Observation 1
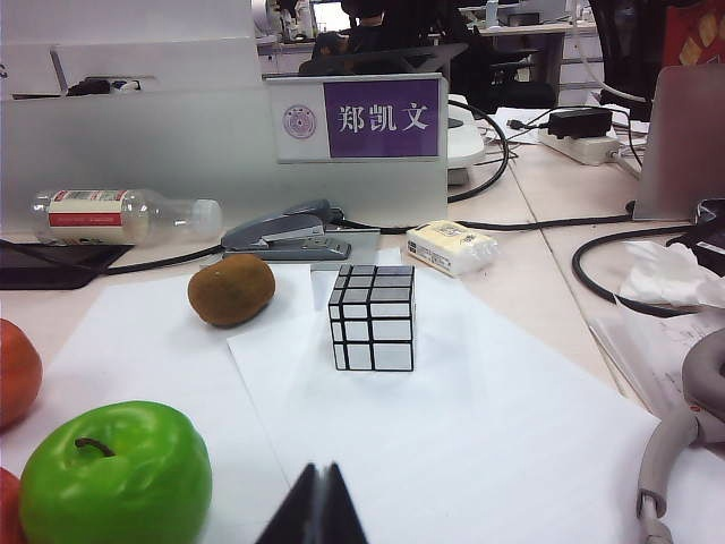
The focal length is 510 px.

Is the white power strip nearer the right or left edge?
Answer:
right
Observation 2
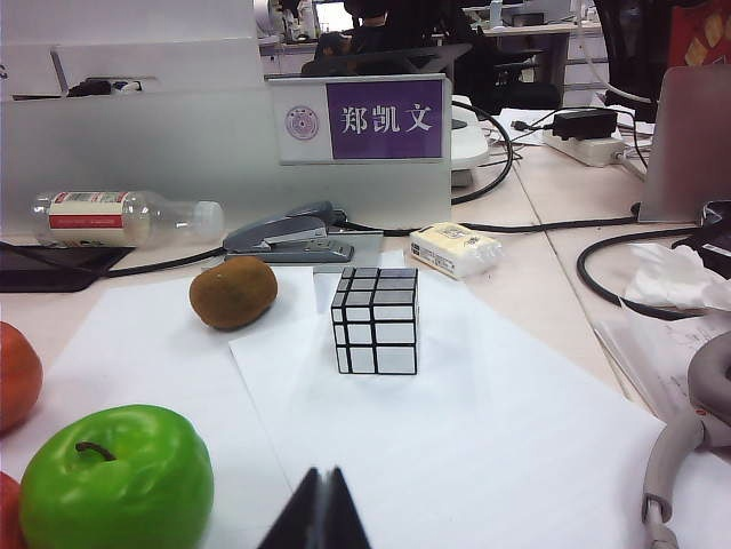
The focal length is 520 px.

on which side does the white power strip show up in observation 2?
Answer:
right
